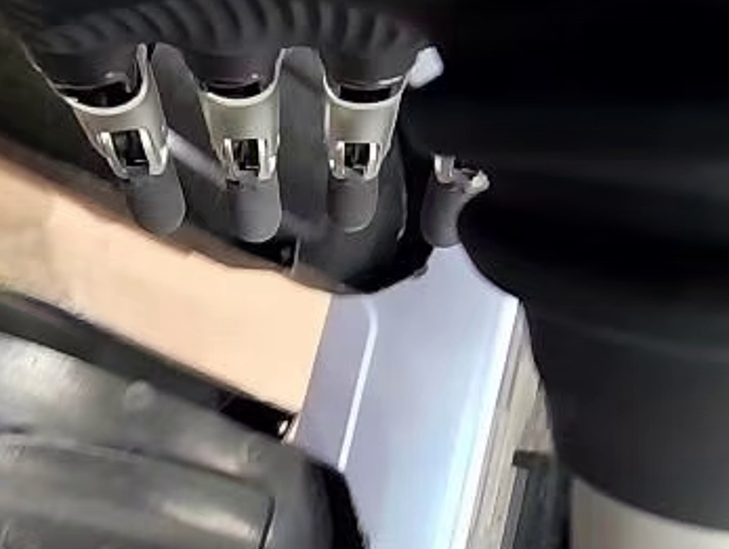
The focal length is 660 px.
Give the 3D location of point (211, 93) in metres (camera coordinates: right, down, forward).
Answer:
(-0.033, -0.039, 0.146)

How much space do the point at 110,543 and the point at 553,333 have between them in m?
0.266

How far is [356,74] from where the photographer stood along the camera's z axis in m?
0.139

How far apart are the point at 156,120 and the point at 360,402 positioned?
315 millimetres

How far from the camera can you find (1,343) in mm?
230

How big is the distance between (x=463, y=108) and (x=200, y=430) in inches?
10.61

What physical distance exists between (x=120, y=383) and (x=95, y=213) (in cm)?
7.2

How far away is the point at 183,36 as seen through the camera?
0.096 m

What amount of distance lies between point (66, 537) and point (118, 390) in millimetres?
65

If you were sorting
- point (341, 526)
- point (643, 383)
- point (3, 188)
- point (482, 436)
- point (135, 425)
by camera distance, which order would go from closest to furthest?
1. point (643, 383)
2. point (3, 188)
3. point (135, 425)
4. point (341, 526)
5. point (482, 436)

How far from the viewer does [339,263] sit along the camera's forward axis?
1.089 ft

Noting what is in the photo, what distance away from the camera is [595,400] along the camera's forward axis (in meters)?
0.062

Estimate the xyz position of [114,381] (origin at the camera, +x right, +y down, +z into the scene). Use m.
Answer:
(-0.106, 0.045, 0.266)

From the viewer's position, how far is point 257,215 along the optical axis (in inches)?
7.16

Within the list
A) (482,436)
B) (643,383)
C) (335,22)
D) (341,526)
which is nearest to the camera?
(643,383)

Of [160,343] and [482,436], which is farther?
[482,436]

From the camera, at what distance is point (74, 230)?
0.853 feet

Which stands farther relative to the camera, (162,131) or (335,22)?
(162,131)

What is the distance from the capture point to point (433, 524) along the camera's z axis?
0.414 m

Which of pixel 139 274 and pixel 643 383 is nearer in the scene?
pixel 643 383

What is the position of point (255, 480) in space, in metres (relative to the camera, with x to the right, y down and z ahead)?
(-0.058, 0.110, 0.336)

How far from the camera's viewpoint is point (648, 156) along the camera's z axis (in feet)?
0.172

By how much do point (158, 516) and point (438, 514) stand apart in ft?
0.649
